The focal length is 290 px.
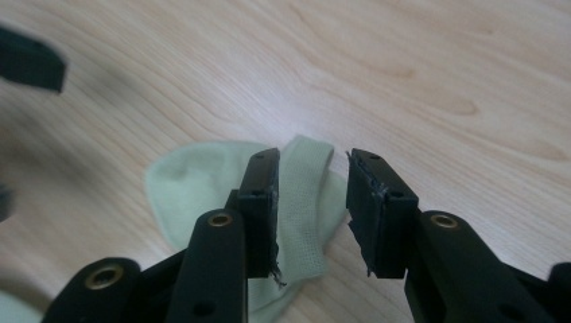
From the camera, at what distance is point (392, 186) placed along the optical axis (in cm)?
7.4

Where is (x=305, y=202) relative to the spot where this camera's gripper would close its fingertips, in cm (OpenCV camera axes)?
(0.0, 1.2, 1.7)

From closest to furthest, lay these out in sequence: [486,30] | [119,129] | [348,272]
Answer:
1. [348,272]
2. [119,129]
3. [486,30]

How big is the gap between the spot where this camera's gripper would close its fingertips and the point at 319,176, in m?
0.03

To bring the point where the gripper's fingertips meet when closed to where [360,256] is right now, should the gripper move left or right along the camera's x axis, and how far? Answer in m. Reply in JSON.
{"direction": "right", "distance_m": 0.028}

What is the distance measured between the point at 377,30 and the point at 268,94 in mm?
89

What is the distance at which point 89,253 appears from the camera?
146 mm

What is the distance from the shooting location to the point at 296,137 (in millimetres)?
164

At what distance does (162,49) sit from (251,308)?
0.17 m

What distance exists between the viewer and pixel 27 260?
146mm

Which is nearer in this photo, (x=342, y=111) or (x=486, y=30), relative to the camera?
(x=342, y=111)

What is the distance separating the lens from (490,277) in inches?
2.06

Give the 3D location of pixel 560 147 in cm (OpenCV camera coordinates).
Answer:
(15.4, -0.8, 16.3)

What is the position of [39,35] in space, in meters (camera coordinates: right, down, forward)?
(-0.171, -0.088, 0.203)

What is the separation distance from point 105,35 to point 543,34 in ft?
0.97

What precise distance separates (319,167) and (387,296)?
0.222ft

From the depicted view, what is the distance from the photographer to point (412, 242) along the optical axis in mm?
71

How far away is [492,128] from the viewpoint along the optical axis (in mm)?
168

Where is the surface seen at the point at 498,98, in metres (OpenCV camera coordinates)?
(0.129, -0.038, 0.176)

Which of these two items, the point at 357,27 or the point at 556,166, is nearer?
the point at 556,166

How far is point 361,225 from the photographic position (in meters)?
0.08

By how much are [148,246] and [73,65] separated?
137 millimetres

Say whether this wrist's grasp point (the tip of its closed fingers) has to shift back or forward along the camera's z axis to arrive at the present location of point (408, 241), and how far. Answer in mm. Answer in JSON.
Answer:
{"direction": "back", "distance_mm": 40}

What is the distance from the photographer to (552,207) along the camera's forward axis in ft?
0.49

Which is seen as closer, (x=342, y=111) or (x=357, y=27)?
(x=342, y=111)

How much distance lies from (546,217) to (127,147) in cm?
22.8

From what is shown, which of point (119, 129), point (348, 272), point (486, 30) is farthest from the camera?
point (486, 30)
